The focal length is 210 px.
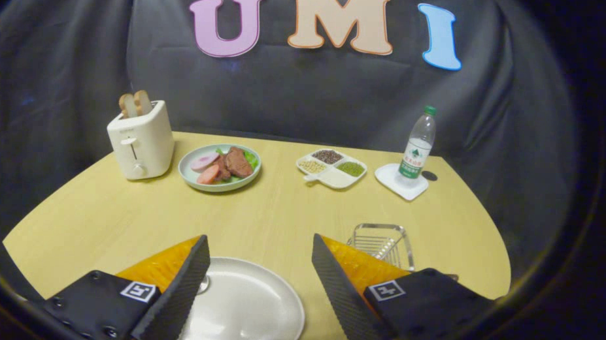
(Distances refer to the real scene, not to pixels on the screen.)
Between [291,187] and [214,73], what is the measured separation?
0.537 meters

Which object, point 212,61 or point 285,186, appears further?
point 212,61

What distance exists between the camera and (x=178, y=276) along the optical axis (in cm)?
7.9

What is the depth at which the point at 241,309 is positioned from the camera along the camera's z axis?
0.705 ft

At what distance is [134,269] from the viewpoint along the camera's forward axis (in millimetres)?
72

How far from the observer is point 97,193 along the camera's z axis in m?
0.347

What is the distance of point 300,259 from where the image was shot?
0.311 metres

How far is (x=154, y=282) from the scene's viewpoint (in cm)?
6.8

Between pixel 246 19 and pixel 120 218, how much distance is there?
0.750 m

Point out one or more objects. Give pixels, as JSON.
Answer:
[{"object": "plate", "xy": [243, 316]}, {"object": "wire cutlery holder", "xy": [382, 243]}]

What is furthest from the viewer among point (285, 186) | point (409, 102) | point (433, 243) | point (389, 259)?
point (409, 102)

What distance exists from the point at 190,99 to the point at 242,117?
0.752 ft

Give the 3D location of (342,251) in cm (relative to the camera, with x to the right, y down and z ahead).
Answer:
(2.6, 5.8, 12.3)

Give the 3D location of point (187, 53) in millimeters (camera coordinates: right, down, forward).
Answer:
(-403, -488, 581)

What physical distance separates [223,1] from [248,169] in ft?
2.199

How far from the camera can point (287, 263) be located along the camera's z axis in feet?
0.989

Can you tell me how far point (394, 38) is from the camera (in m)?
0.519

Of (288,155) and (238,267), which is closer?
(238,267)
